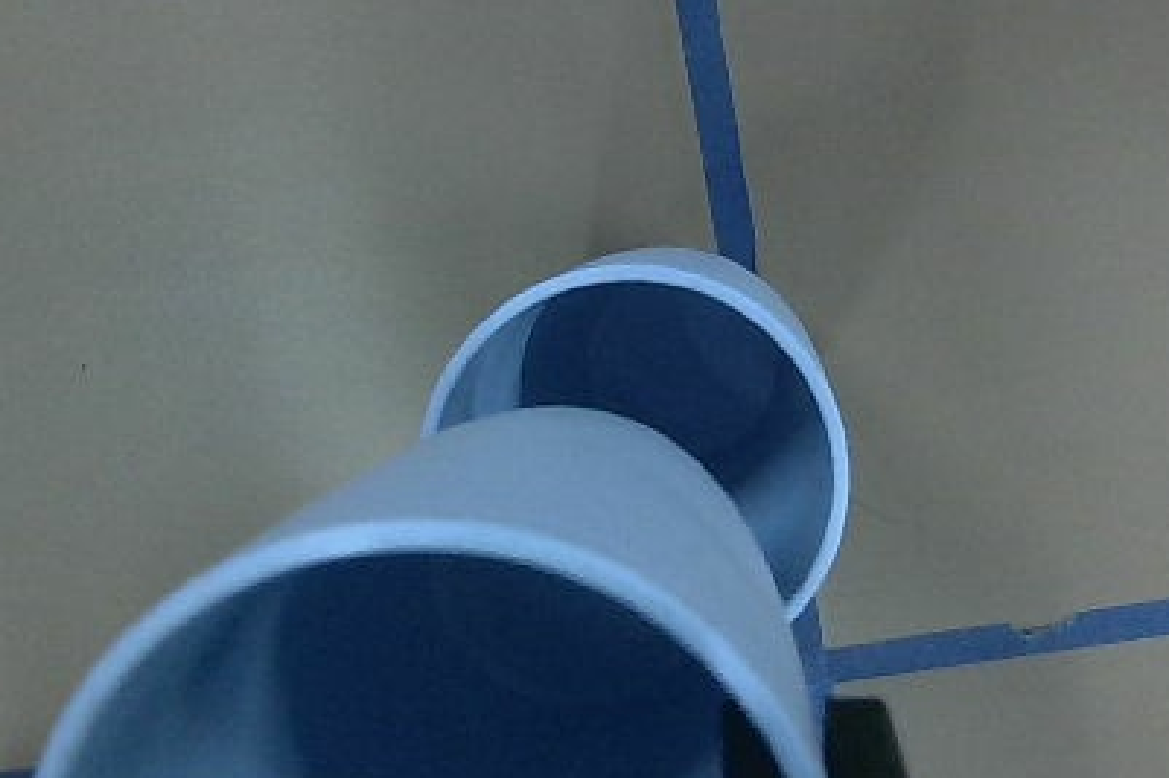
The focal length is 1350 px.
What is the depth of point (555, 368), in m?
0.330
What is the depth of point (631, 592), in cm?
11.8
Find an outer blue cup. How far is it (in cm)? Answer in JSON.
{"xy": [450, 689], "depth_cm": 20.7}
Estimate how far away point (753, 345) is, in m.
0.336
